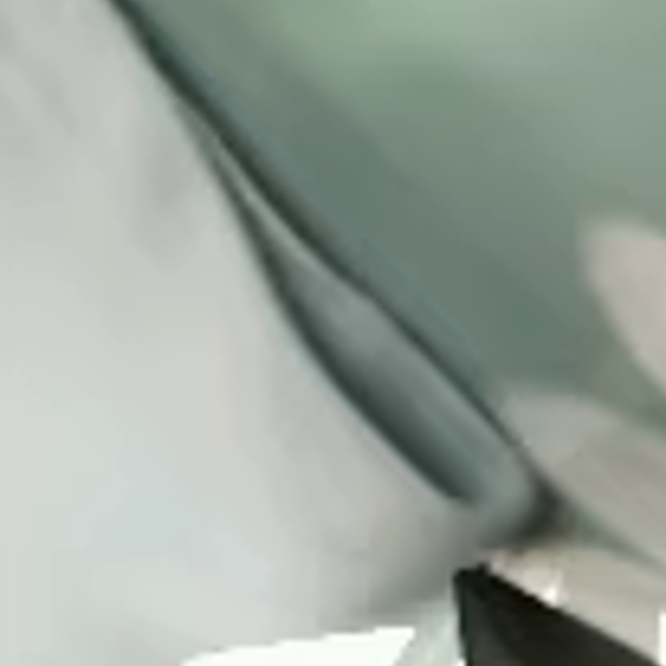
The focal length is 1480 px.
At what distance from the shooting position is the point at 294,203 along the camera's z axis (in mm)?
190

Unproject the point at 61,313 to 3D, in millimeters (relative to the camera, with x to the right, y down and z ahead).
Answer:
(-41, -3, 219)

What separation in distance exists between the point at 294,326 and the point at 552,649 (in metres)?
0.057

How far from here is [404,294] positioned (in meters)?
0.190

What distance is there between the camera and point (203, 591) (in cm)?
23.7

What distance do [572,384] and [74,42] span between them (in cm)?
7.7

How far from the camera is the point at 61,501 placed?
0.245 metres

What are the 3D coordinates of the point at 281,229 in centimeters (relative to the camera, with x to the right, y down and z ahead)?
(-0.7, -1.3, 19.3)

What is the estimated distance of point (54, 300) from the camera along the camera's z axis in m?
0.218

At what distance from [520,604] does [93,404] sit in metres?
0.077

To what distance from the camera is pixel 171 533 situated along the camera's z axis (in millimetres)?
236

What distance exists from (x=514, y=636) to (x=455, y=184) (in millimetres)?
54

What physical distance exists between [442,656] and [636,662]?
0.060 meters

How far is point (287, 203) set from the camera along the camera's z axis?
191 mm

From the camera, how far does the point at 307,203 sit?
18.9cm

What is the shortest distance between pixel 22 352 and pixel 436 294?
73 millimetres

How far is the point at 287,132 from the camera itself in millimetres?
184

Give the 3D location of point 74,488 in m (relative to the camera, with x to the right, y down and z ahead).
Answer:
(-0.043, 0.026, 0.241)
